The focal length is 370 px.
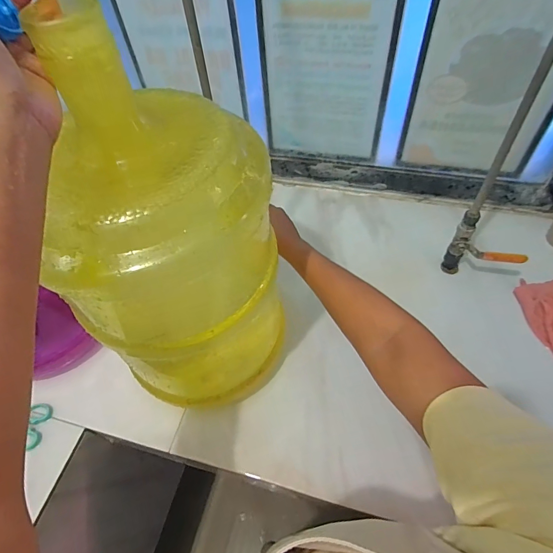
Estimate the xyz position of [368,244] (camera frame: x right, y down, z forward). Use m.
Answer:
(0.182, -0.063, 0.739)

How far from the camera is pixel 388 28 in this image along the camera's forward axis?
1.925 ft

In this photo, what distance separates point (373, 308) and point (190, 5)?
0.417 meters

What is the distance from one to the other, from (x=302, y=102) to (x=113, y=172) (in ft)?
1.652

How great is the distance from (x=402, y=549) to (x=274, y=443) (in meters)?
0.283

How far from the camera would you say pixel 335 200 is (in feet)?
2.661

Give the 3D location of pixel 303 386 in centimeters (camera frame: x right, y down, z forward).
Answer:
(4.3, 17.7, 58.3)

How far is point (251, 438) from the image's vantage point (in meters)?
0.533

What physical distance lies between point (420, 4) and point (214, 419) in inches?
26.94

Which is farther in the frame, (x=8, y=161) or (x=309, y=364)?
(x=309, y=364)

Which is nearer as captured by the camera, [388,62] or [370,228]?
[388,62]

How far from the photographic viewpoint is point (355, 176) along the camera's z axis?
2.631 ft

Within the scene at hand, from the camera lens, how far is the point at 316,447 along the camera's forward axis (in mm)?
528

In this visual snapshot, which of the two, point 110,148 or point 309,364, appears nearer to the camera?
point 110,148

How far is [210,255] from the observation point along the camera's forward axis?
1.143 feet

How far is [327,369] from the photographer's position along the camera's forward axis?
0.590 m

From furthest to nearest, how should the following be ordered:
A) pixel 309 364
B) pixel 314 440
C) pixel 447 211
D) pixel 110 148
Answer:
1. pixel 447 211
2. pixel 309 364
3. pixel 314 440
4. pixel 110 148

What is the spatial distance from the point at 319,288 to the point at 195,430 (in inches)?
11.54

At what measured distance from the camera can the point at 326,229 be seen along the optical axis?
0.761 m

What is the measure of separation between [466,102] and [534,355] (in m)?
0.433

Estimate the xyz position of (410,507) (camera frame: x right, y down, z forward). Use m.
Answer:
(0.166, 0.287, 0.452)

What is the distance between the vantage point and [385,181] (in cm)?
79.3

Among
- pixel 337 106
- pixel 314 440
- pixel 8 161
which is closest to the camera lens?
pixel 8 161
